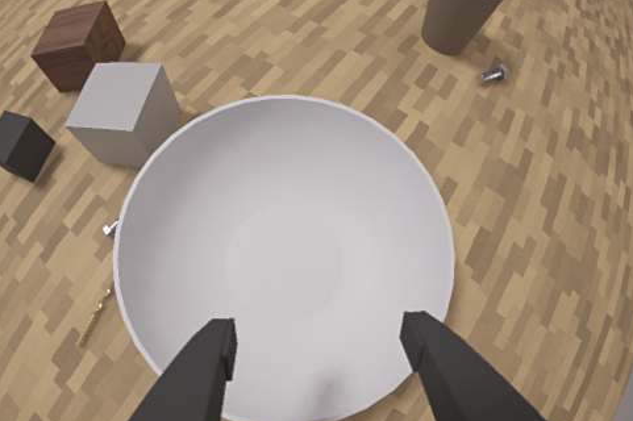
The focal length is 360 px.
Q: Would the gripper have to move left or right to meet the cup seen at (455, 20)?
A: right
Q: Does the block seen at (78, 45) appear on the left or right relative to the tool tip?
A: left
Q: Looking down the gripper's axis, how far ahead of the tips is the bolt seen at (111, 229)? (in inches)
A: about 4.8 inches
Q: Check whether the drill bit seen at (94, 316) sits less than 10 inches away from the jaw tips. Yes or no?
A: yes
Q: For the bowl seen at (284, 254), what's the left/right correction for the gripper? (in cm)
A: 1.2 centimeters left
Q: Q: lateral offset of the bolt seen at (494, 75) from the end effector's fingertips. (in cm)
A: 18.6 centimeters right
